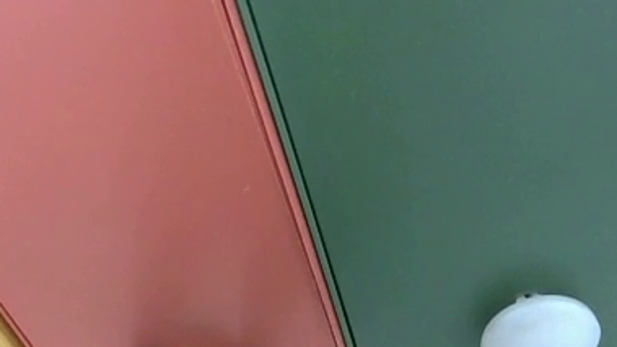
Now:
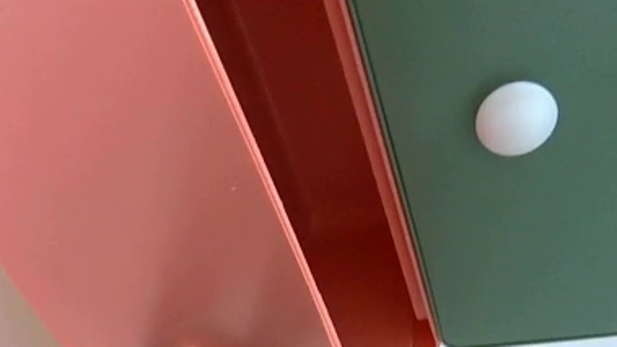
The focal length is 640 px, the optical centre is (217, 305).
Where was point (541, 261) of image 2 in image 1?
out of view
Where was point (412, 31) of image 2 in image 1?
[395, 224]
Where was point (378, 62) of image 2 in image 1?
[342, 260]
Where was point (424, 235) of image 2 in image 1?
out of view
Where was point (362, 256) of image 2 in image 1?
out of view
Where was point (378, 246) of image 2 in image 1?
out of view
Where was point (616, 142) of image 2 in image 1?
out of view
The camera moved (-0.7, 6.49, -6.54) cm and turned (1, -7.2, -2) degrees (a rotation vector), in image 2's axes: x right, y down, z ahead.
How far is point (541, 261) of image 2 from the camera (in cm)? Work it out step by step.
In image 1: out of view, so can't triangulate
Depth: about 21.4 cm
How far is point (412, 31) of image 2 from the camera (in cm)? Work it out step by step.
In image 1: (395, 224)
Lens distortion: small
Corrected for the turn = (395, 224) rotated by (-1, 7.2, 2) degrees = (487, 240)
Parallax in y = 240 - 31 = 209 px
Pixels from centre = 240 - 305 = -65 px
Depth = (focal length * move down - pixels from centre * move ahead) / parallax = (640 * 6.49 - (-65) * (-6.54)) / 209 = (4153.6 - 425.1) / 209 = 3728.5 / 209 = 17.8 cm
